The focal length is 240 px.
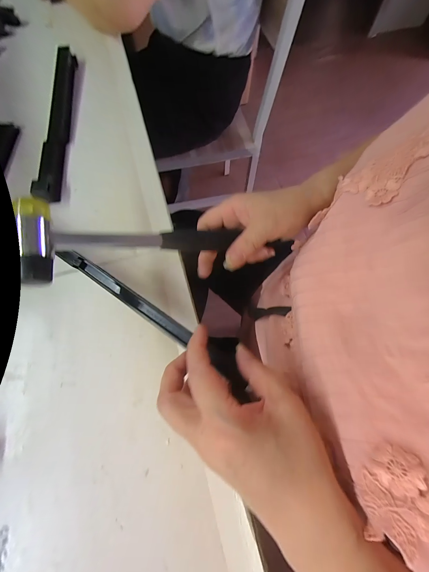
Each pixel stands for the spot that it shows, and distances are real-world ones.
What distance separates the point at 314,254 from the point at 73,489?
0.29 meters

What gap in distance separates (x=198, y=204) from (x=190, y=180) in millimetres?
338

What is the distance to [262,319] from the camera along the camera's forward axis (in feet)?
1.01

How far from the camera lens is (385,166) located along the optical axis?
0.20m

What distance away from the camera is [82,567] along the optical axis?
0.18 m

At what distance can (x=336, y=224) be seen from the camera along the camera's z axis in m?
0.22

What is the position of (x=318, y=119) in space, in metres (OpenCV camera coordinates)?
(0.641, -1.026, 1.479)

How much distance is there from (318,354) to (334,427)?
49 millimetres

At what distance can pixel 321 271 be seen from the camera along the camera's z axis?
213 millimetres

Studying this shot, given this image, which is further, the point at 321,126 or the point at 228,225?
the point at 321,126

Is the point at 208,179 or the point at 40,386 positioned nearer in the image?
the point at 40,386

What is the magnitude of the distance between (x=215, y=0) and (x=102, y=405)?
719 mm

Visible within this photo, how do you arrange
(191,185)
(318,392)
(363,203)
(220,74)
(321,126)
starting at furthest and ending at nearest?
(321,126) > (191,185) > (220,74) > (363,203) > (318,392)

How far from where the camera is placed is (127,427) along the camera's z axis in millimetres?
214

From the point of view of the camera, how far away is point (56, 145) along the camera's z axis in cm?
32.9

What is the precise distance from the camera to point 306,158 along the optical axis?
1.66 m

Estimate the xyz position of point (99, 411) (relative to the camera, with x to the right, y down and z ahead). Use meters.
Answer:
(-0.105, 0.114, 0.218)

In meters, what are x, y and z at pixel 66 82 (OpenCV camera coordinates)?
(-0.232, -0.320, 0.377)

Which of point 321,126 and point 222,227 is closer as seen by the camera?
point 222,227

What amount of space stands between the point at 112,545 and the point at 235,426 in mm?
159

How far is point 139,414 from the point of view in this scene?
218 millimetres

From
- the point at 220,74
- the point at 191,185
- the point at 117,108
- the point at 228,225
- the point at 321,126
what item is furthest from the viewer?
the point at 321,126
